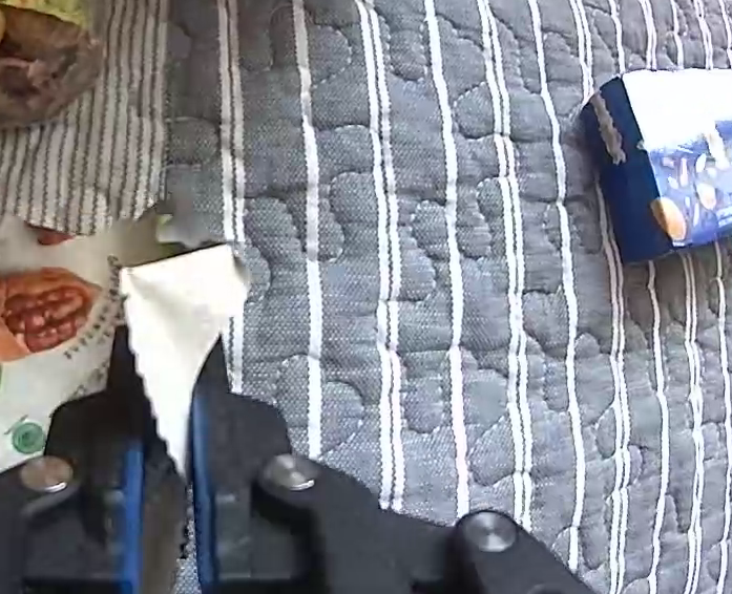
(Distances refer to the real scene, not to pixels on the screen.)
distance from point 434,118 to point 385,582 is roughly 0.145 m
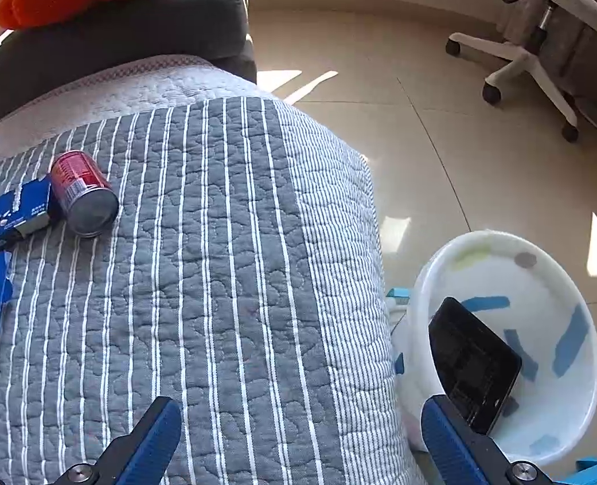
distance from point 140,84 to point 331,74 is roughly 0.665 m
